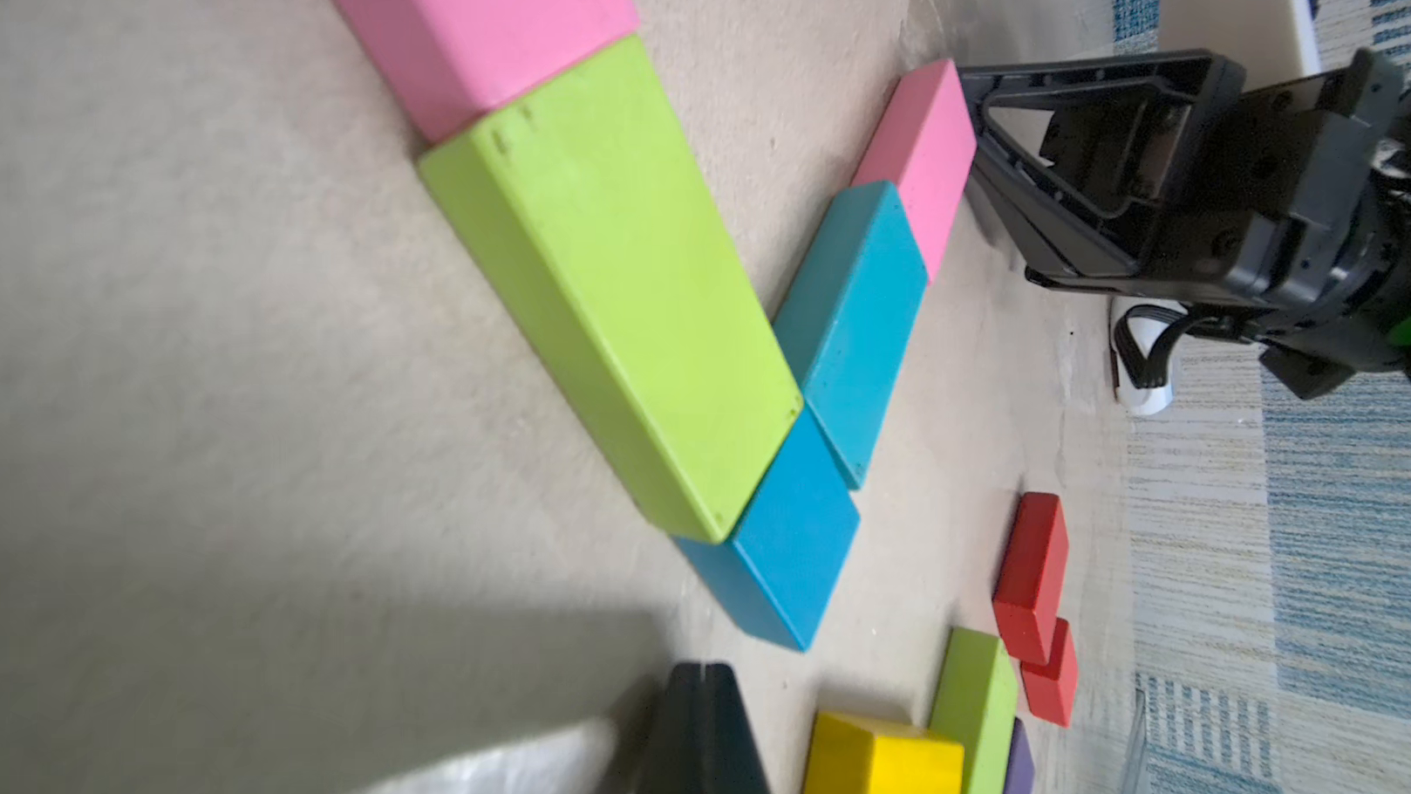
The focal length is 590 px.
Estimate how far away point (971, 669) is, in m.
0.175
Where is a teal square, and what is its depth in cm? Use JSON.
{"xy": [790, 553], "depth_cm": 9.3}
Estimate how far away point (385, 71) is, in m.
0.060
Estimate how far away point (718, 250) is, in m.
0.081
